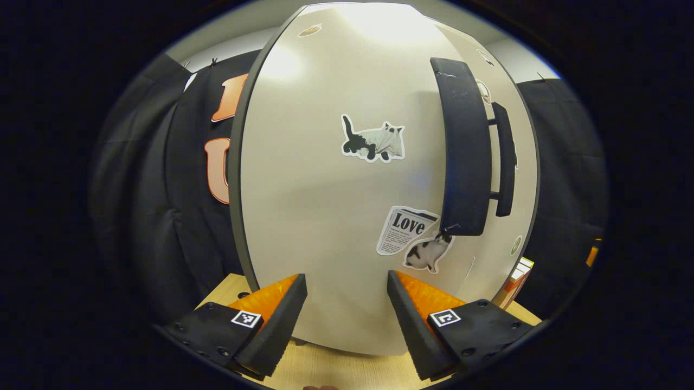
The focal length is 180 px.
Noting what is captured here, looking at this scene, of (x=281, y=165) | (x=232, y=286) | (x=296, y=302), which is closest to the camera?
(x=296, y=302)

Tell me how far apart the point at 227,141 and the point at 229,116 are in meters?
0.152

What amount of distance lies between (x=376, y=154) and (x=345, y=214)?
64 millimetres

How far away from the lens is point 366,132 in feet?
0.444

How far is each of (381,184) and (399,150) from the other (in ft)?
0.120

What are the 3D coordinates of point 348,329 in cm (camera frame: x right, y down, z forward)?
(0.4, 21.1, 17.8)

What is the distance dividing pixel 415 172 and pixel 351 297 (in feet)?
0.534

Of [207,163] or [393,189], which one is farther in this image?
[207,163]

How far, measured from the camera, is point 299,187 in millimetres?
151

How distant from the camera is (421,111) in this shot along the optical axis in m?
0.125

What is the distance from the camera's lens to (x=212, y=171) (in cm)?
62.5

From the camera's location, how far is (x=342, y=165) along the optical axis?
0.143 meters

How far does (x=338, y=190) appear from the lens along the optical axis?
14.7 centimetres

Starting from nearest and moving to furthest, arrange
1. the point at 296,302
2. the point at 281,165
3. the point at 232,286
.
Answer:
1. the point at 296,302
2. the point at 281,165
3. the point at 232,286

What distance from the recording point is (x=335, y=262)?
0.159 m

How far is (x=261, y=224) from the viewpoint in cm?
16.3

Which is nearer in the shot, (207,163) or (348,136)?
(348,136)

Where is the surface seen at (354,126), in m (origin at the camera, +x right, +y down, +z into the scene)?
(0.007, -0.069, 0.136)

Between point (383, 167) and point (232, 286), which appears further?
point (232, 286)

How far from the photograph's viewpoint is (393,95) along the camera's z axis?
12.6 centimetres

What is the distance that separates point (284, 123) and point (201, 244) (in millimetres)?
966

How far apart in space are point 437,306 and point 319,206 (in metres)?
0.129

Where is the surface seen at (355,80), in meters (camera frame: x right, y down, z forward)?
(0.009, -0.125, 0.128)
